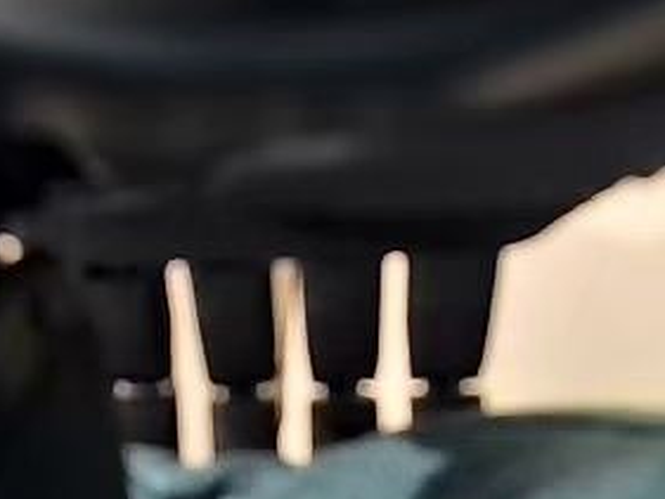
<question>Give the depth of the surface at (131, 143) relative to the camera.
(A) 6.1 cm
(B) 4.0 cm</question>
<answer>(A)</answer>
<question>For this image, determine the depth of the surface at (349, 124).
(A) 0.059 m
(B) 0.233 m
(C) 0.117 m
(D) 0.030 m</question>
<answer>(A)</answer>
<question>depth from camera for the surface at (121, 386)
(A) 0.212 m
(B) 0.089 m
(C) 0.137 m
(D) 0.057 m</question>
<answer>(C)</answer>
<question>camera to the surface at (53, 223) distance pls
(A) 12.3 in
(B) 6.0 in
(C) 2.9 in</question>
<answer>(C)</answer>
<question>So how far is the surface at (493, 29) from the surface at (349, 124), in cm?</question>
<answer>1.3 cm</answer>
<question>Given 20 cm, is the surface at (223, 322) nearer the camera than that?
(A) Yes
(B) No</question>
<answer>(A)</answer>
